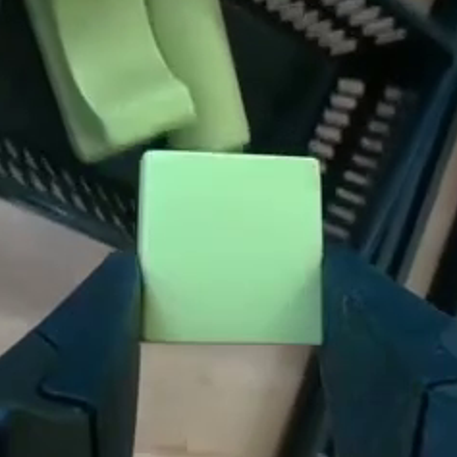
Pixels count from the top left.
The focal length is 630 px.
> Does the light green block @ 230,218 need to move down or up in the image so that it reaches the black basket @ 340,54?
Up
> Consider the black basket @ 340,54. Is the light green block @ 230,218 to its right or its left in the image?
Left
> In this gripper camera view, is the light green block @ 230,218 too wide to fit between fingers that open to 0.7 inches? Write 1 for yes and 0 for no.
1
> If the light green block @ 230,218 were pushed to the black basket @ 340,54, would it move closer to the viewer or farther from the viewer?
Farther
